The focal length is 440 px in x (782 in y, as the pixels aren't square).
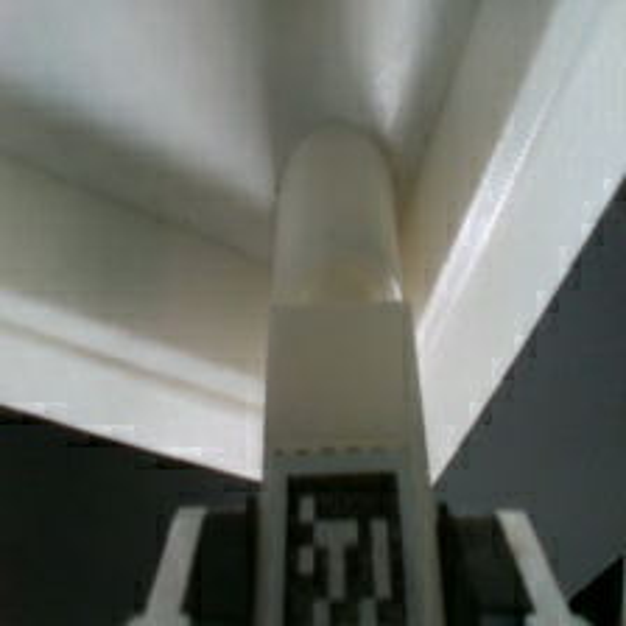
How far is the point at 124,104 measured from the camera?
110mm

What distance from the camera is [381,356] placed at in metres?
0.08

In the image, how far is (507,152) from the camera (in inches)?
3.43

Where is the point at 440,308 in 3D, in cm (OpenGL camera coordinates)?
(2.9, 0.0, -10.6)

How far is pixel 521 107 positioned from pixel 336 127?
0.04 metres

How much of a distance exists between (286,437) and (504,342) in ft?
0.21

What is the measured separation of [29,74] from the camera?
107 mm

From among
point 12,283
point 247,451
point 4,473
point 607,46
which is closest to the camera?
point 607,46

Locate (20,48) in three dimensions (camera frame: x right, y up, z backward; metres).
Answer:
(-0.070, 0.035, -0.104)

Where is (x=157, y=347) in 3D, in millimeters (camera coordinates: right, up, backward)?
(-40, -6, -110)

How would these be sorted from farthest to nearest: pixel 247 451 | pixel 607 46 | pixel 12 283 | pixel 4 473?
pixel 4 473 > pixel 247 451 > pixel 12 283 > pixel 607 46

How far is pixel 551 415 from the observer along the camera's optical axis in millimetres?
175

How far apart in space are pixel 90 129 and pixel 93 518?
13.2 cm

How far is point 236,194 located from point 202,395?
32 millimetres

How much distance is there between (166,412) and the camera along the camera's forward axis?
0.390 ft

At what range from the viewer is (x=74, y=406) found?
0.384ft

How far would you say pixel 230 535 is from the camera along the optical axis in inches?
2.85

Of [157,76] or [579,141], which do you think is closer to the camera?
[579,141]

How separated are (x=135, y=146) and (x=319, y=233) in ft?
0.17

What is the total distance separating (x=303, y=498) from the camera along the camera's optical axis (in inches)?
2.66

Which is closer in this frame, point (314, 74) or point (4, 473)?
point (314, 74)

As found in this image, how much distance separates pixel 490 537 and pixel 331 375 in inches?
1.18
